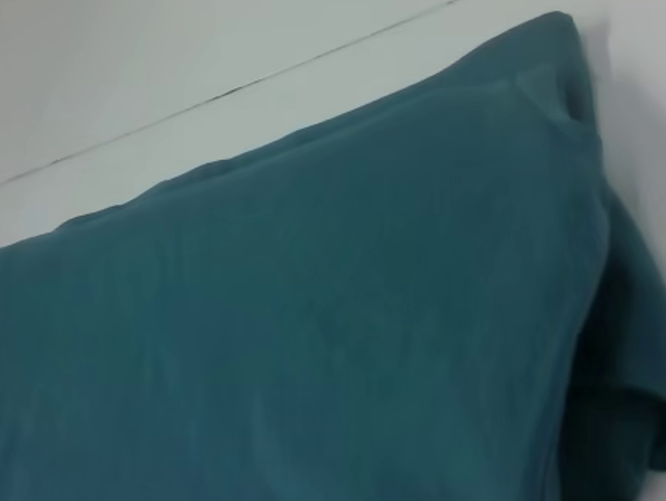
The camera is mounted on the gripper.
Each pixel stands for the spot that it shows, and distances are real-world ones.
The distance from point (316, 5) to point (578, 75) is 164 mm.
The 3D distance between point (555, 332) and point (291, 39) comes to 237 mm.
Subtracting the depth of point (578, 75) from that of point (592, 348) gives -68 mm.
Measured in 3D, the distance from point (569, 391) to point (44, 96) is 397 mm.
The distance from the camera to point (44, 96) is 548 mm.
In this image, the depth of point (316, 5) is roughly 446 mm.
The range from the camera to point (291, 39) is 441 mm.
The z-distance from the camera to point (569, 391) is 251 mm.
